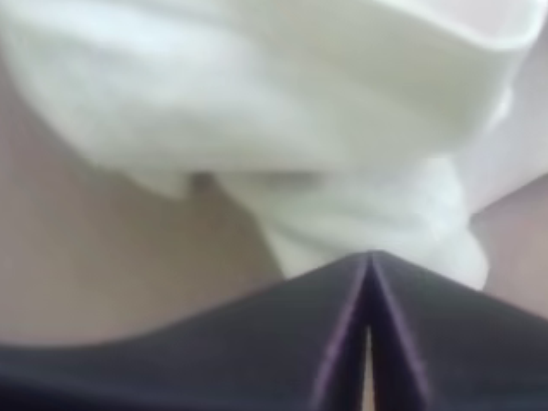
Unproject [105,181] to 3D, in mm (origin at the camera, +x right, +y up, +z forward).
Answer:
(-76, 9, 260)

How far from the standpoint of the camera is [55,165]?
0.912 feet

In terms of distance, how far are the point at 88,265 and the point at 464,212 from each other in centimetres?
17.2

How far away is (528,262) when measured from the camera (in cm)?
17.3

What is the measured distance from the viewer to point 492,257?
17.4 cm

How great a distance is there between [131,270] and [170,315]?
2.8 cm

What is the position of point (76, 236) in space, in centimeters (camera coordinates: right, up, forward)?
(-9.3, -1.7, 26.8)

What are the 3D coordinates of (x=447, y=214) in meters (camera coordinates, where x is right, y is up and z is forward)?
(0.051, -0.003, 0.169)

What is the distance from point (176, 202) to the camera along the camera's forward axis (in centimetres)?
24.0

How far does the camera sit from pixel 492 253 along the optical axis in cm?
17.4

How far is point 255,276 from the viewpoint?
0.22 m

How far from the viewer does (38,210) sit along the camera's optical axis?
0.929 ft

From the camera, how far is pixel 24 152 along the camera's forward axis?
0.29 m

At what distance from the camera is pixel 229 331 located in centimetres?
6.6
